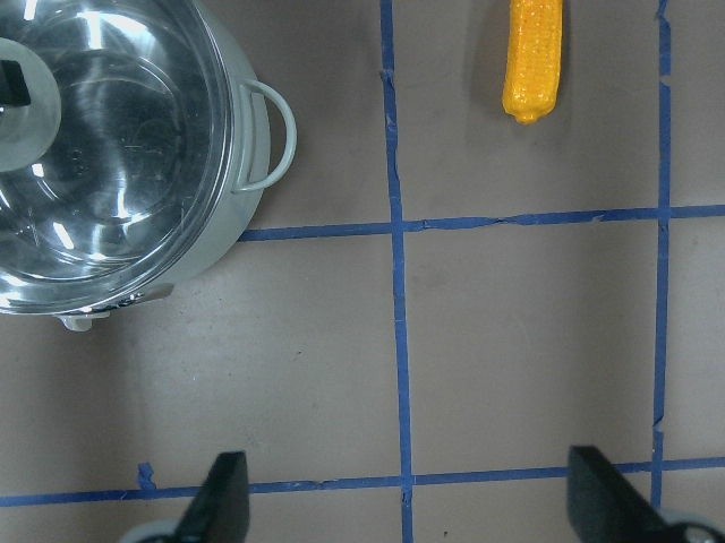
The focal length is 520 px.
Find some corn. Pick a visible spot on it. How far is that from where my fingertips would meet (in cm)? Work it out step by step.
Where the fingertips would meet: pixel (404, 464), depth ≈ 16.0 cm
Corn: pixel (537, 19), depth ≈ 40.7 cm
Forward = object depth - fingertip depth = 40.7 - 16.0 = 24.7 cm
Right of the fingertips ≈ 12.0 cm
Down from the fingertips ≈ -25.4 cm
Distance = √(forward² + right² + down²) = √(24.7² + 12.0² + (-25.4)²) = 37.4 cm
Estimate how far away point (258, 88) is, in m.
0.329
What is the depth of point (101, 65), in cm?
39.4
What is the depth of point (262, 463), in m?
0.486
